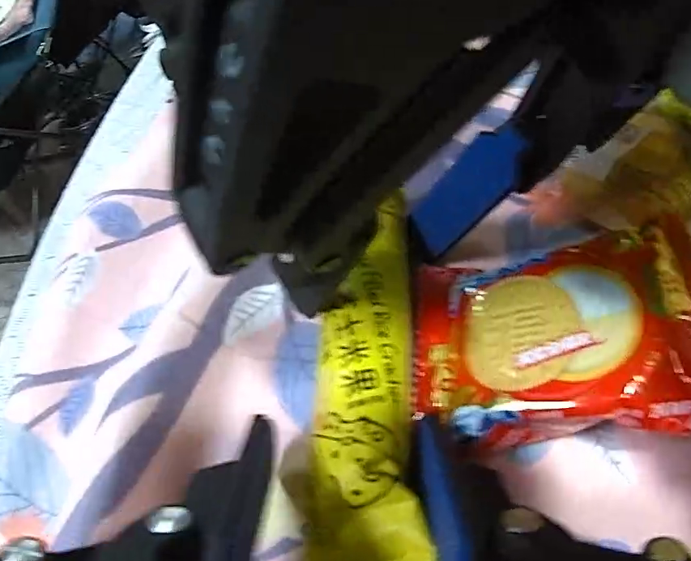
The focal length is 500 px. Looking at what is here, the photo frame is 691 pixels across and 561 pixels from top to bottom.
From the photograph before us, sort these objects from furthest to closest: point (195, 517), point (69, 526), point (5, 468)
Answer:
point (5, 468) → point (69, 526) → point (195, 517)

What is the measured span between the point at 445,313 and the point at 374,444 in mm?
41

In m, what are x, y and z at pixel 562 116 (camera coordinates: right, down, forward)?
(0.052, -0.040, 0.107)

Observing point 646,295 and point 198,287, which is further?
point 198,287

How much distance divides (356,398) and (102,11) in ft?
7.062

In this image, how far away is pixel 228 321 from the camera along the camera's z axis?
15.4 cm

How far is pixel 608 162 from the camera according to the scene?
14.7 centimetres

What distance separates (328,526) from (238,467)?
25 mm

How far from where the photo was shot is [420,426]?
11.3 centimetres

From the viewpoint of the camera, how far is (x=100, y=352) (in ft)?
0.526

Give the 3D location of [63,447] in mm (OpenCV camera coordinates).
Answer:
(-93, 54, 138)

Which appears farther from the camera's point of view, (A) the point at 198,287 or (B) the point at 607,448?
(A) the point at 198,287

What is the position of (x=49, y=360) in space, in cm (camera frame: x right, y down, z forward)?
(-10.5, 2.7, 15.2)

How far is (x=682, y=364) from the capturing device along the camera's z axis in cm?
9.7

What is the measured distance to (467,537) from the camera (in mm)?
76

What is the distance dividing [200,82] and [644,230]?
0.377ft

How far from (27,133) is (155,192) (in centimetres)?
148.8

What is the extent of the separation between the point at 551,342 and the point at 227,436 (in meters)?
0.092

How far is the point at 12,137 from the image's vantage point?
4.043 ft

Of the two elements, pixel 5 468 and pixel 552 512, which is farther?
pixel 5 468

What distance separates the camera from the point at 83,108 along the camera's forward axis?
1.517 metres

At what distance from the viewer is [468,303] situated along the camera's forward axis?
129mm

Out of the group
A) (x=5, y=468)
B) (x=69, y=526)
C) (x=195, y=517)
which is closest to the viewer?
(x=195, y=517)
